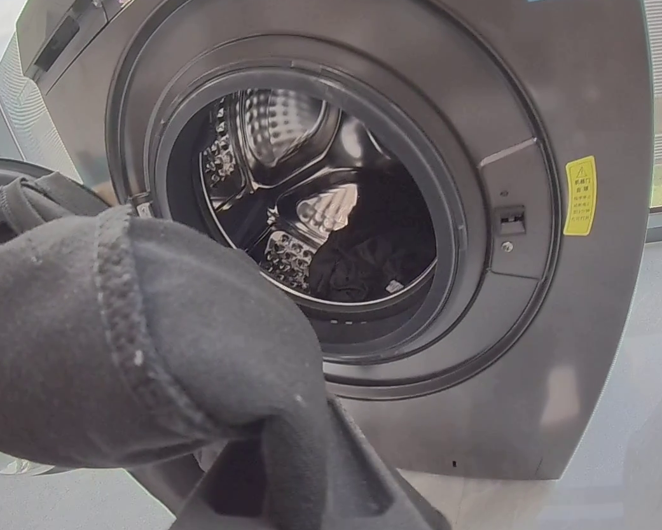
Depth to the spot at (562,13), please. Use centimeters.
Somewhere near 12.9 centimeters.
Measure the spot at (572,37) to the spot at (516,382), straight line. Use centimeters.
Roughly 29.9 centimeters.
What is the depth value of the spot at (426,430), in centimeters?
It's roughly 41.9 centimeters from the lens.
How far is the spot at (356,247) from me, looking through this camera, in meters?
About 0.510 meters from the camera.
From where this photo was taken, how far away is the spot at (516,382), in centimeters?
31.0 centimeters, roughly.
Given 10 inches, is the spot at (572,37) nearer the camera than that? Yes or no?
yes
